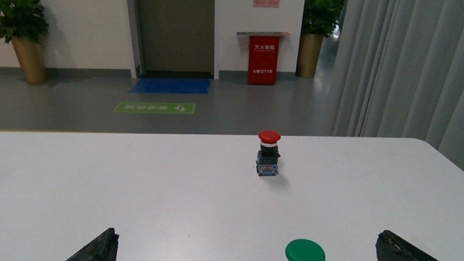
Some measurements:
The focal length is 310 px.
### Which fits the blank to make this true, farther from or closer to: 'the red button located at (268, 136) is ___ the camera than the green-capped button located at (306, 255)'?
farther from

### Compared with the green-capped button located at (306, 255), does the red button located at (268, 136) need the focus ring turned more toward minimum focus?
no

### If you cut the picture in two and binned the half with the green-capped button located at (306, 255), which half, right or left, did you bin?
right

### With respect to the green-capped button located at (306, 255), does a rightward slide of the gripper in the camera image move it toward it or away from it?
toward it

